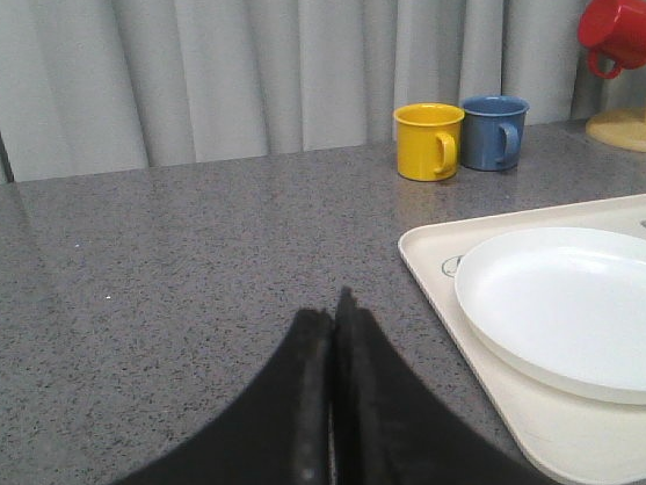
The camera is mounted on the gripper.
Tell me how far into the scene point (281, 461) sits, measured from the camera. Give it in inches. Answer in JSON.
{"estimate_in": 2.7}
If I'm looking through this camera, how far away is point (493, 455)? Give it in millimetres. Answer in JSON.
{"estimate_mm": 70}
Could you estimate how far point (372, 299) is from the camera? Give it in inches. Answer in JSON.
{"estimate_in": 17.3}
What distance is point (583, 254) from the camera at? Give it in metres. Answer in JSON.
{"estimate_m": 0.464}
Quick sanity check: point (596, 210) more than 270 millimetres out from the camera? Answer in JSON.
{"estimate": true}
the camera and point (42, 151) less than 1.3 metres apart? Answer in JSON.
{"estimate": true}
